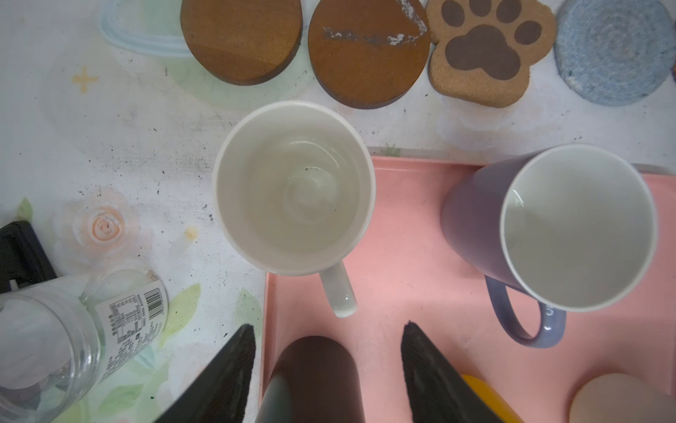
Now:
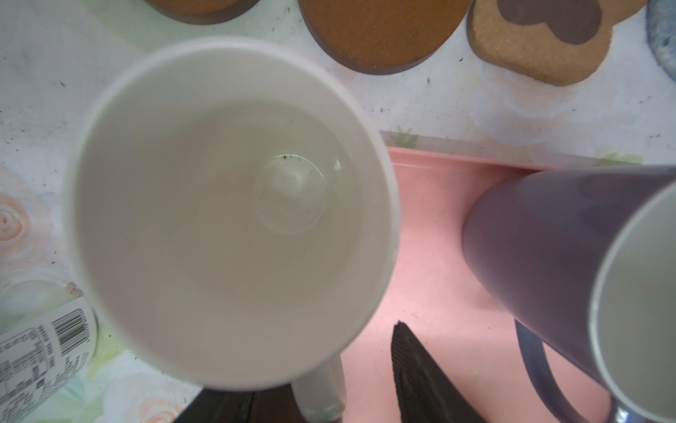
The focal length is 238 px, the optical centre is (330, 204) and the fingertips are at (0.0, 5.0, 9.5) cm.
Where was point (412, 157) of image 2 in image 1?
[397, 163]
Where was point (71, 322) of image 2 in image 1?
[154, 296]
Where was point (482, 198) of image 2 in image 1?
[452, 189]
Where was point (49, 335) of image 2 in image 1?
[143, 302]
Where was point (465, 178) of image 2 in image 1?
[438, 176]
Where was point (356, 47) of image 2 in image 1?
[352, 92]
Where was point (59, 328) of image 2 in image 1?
[148, 298]
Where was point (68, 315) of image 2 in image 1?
[151, 291]
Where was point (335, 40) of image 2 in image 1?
[338, 89]
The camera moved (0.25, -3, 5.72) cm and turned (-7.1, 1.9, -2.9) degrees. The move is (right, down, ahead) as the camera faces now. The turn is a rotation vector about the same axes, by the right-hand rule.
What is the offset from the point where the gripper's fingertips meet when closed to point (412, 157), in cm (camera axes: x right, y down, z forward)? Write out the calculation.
Same point in image 1: (397, 163)
Lens distortion: small
With the camera's turn undone = (397, 163) rotated by (7.1, -1.9, 2.9) degrees = (393, 136)
Parallax in y = 136 - 157 = -21 px
Pixels from centre = 136 - 204 = -68 px
Depth = (focal length * move down - pixels from centre * move ahead) / parallax = (238 * (-3) - (-68) * 5.72) / (-21) = (-714 - (-388.96)) / (-21) = -325.04 / (-21) = 15.5 cm
Right of the camera ≈ 5.3 cm
Down from the camera ≈ -2.9 cm
Offset = (right, down, depth) - fingertips = (5.3, -2.9, 15.5) - (0.0, 5.0, 9.5) = (5.3, -7.9, 6.0) cm
If I closed now, would that point be between the fingertips? no
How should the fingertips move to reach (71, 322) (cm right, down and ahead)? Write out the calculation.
Same point in image 1: (154, 296)
Lens distortion: small
With the camera's turn undone = (154, 296) rotated by (7.1, -1.9, 2.9) degrees = (145, 256)
Parallax in x = 145 - 71 = 74 px
Pixels from centre = 145 - 330 = -185 px
Depth = (focal length * move right - pixels from centre * move ahead) / parallax = (238 * 0.25 - (-185) * 5.72) / 74 = (59.5 - (-1058.2)) / 74 = 1117.7 / 74 = 15.1 cm
Right of the camera ≈ -16.5 cm
Down from the camera ≈ 7.0 cm
Offset = (right, down, depth) - fingertips = (-16.5, 7.0, 15.1) - (0.0, 5.0, 9.5) = (-16.5, 2.0, 5.6) cm
If I closed now, would that point be between the fingertips? no
